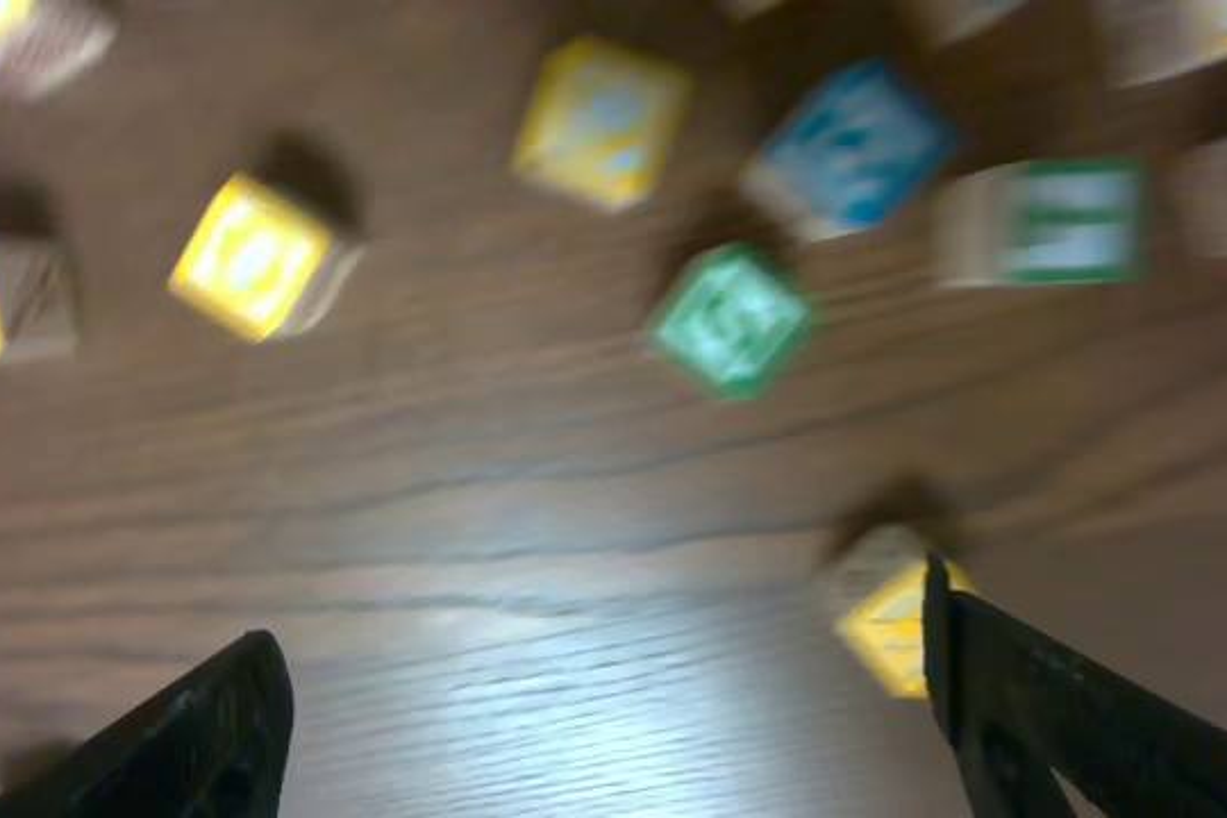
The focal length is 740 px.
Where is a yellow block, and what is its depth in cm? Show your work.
Position in the image: (257, 248)
Edge pixels: (198, 226), (300, 291)
Apparent size = √((300 − 198)² + (291 − 226)²) = 121 px
Real size ≈ 3.0 cm
Depth = focal length × real size ÷ apparent size = 740 × 3.0 ÷ 121 = 18.3 cm
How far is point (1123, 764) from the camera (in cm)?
6.2
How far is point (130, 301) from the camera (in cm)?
22.0
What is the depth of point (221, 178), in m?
0.214
